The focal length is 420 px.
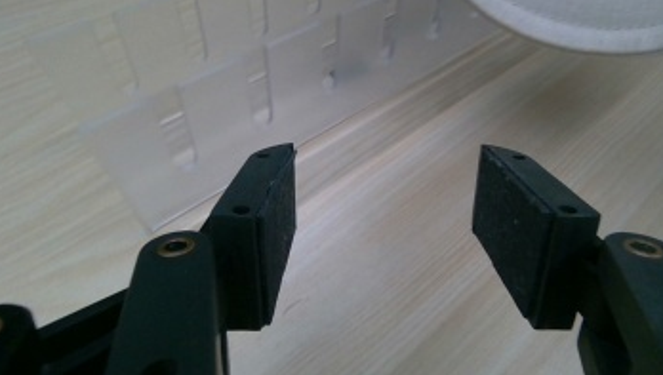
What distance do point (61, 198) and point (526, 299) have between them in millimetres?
221

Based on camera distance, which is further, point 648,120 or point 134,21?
point 648,120

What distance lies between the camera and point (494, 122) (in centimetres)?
23.7

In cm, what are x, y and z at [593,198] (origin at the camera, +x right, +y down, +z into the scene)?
(13.5, 0.6, 20.3)

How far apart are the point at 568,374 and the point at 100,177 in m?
0.235

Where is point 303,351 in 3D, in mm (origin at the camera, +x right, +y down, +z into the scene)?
(-10, 64, 165)

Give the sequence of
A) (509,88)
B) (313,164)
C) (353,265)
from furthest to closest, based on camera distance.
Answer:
(509,88) > (313,164) > (353,265)

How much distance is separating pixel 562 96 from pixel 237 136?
0.654 feet

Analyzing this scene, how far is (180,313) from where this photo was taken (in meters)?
0.057

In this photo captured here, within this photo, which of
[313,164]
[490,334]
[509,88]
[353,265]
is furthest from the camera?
[509,88]

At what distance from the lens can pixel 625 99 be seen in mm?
245

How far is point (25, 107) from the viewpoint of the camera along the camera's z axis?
0.257 metres

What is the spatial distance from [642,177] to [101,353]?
0.250 m

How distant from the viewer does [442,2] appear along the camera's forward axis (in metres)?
0.225

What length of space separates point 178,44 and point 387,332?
6.78 inches

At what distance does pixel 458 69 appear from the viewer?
10.50 inches

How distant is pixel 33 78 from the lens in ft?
0.891

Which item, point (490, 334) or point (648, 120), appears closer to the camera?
point (490, 334)

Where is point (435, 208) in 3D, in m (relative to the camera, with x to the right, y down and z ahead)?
(0.052, 0.010, 0.203)

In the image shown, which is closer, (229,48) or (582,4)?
(582,4)

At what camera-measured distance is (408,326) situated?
170 mm

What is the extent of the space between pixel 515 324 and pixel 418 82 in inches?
6.16

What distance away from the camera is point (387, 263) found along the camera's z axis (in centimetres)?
18.7
